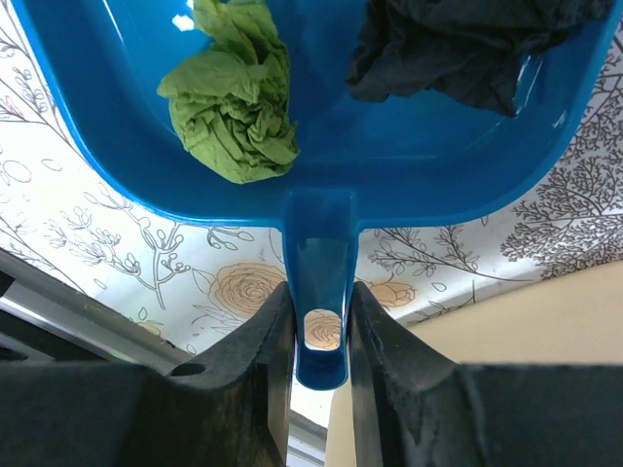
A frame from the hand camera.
> Say the depth of the point at (x=79, y=182). I need it in centimeters. A rough figure will do.
15
> Say the depth of the point at (x=228, y=216). I need it in centimeters. A rough figure will do.
11
> Say the depth of the point at (x=13, y=78). I need it in centimeters. A rough figure will do.
12
> Say the depth of the point at (x=413, y=202). I need it in centimeters. A rough figure will do.
11
> Say the depth of the point at (x=414, y=238). I need it in centimeters. A rough figure will do.
15
> Say the depth of the point at (x=384, y=76). I need it in centimeters. A rough figure will do.
9
